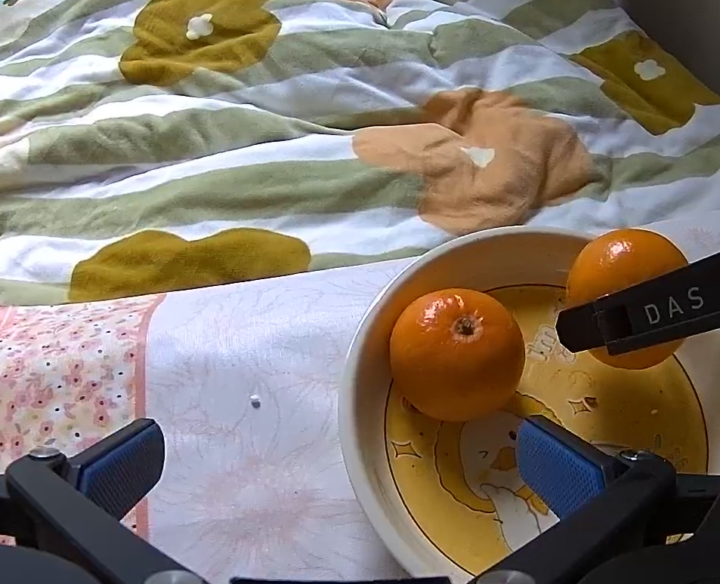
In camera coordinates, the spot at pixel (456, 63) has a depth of 73 cm.
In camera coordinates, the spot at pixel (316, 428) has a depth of 25 cm.
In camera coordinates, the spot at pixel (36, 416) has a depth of 25 cm.
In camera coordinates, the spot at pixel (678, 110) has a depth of 68 cm.
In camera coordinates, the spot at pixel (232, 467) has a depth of 24 cm.
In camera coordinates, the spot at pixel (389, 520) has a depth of 19 cm.
